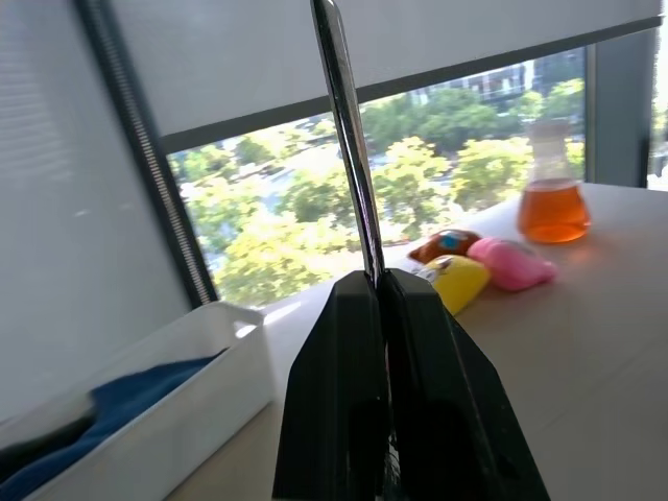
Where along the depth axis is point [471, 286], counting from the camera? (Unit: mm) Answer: 460 millimeters
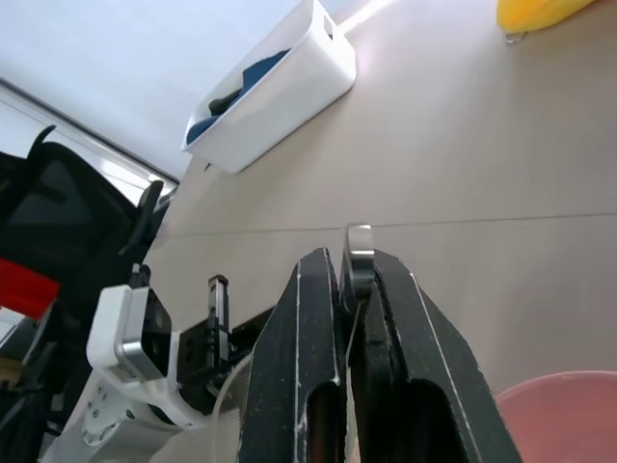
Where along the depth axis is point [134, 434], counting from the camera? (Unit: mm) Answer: 244 millimeters
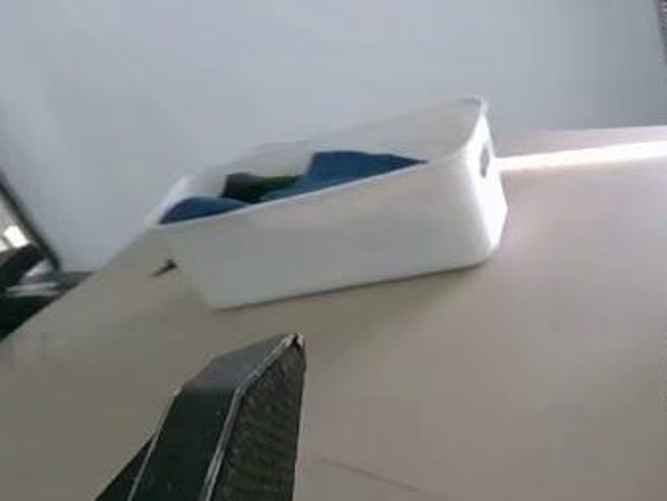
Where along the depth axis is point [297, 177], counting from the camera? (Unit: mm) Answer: 595 millimeters
